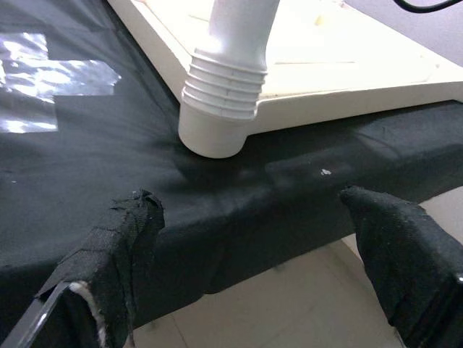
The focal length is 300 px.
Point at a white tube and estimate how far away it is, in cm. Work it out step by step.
Location: (224, 83)
Opposite edges: (191, 65), (262, 83)
Apparent size = sqrt((262 - 191)**2 + (83 - 65)**2) = 73 px
True size ~ 4.7 cm
Distance from the camera = focal length * true size / apparent size = 300 * 4.7 / 73 = 19.3 cm
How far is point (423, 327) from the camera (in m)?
0.07
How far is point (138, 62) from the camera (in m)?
0.28
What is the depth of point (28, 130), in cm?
19.0
